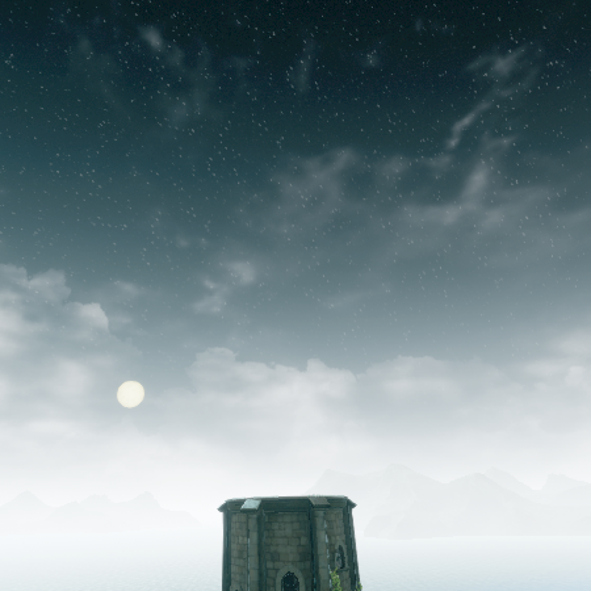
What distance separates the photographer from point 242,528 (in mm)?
21814

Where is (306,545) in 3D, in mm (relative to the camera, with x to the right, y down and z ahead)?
(293, 12017, 20839)

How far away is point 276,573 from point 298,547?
152 centimetres

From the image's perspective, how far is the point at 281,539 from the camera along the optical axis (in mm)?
20815

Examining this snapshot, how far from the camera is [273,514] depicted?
70.0ft

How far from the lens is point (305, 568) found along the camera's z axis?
66.9 ft

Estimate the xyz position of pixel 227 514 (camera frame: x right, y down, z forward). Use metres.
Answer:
(-3.96, 11.94, 23.19)

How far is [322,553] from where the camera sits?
20.5 m

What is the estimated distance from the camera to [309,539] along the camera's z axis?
823 inches

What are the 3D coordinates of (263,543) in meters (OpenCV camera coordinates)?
(-1.79, 11.89, 20.62)

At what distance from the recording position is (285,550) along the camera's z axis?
2058 cm

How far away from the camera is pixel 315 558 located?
2039 cm

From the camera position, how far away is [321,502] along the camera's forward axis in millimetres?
21372
